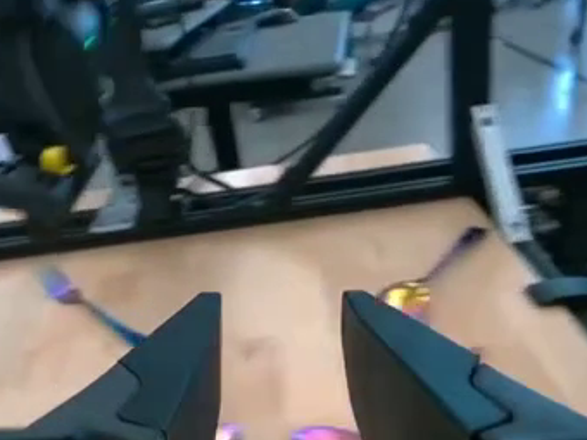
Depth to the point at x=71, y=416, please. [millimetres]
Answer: approx. 58mm
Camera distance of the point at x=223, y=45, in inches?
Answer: approx. 53.1in
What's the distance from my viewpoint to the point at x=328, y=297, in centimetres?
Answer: approx. 53.2cm
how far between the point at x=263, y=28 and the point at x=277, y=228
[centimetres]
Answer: approx. 116.4cm
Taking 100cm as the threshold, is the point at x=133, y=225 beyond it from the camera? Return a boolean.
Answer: false
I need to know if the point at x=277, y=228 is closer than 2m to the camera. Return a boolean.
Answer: true
